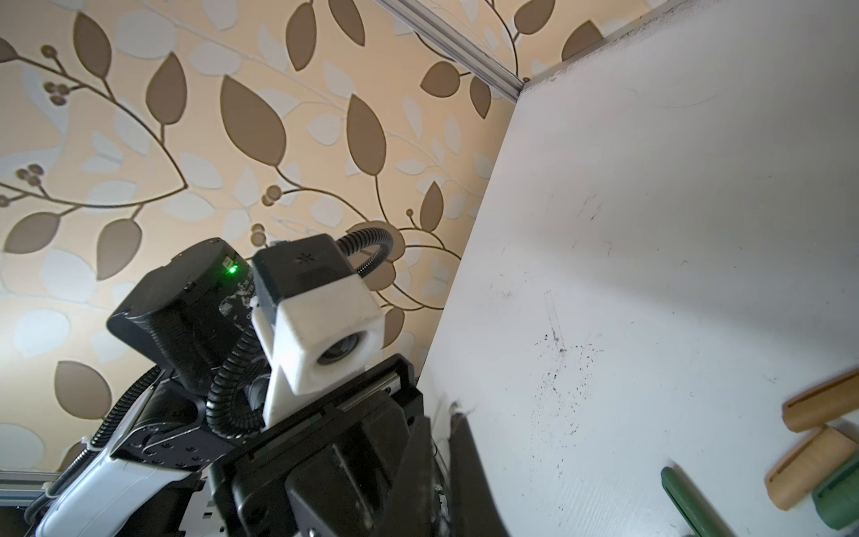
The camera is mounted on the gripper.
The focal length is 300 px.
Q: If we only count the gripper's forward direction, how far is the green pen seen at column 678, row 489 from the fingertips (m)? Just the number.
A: 0.072
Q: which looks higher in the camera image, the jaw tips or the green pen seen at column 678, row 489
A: The jaw tips
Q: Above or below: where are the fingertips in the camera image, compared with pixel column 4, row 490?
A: Above
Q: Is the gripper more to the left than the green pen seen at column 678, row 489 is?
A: Yep
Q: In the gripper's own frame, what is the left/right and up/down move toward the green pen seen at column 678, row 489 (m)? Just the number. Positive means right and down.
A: (0.189, 0.171)
